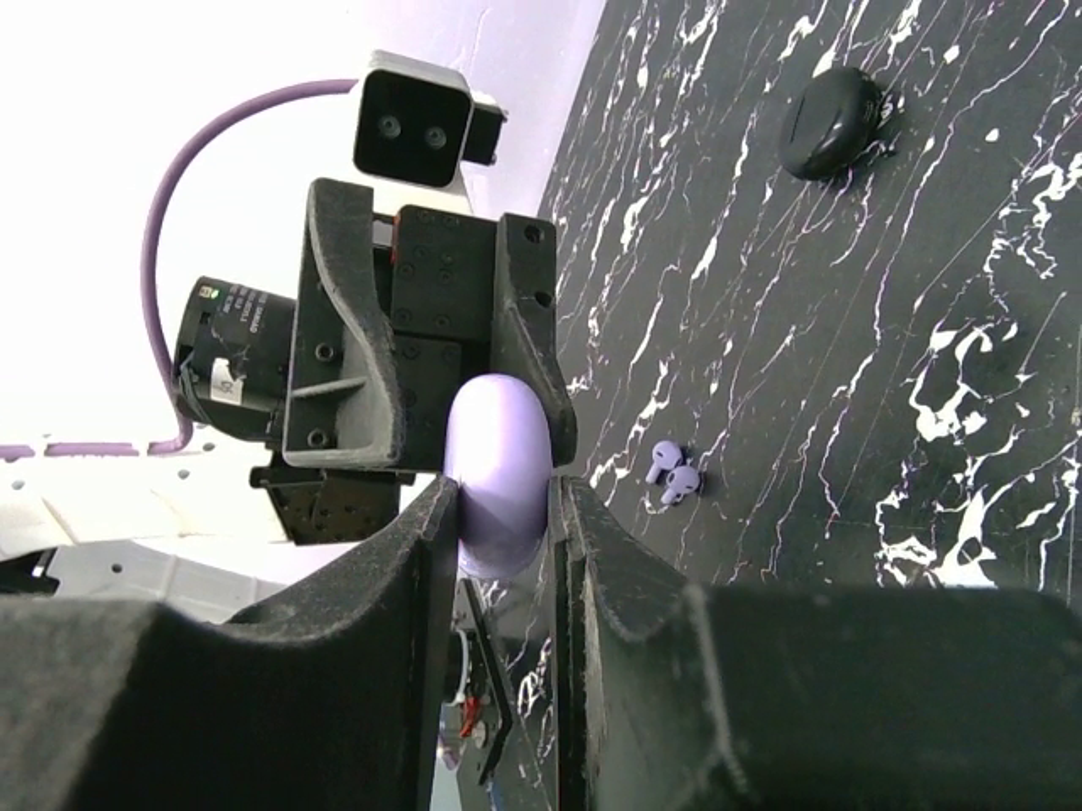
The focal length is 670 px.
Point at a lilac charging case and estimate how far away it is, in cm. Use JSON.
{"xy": [497, 457], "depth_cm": 14.6}
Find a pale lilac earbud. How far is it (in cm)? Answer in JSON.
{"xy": [666, 457], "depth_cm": 36.4}
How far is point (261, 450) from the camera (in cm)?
36.1
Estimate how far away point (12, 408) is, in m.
0.689
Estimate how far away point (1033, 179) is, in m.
0.213
